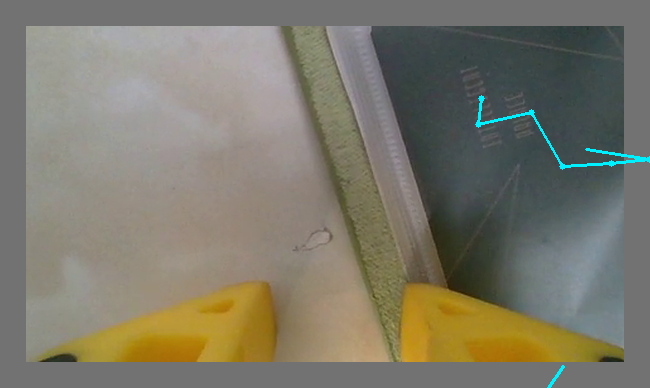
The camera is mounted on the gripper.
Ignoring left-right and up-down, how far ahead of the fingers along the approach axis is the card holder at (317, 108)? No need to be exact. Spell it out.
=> two centimetres
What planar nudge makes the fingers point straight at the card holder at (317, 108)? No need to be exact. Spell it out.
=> left by zero centimetres and up by three centimetres
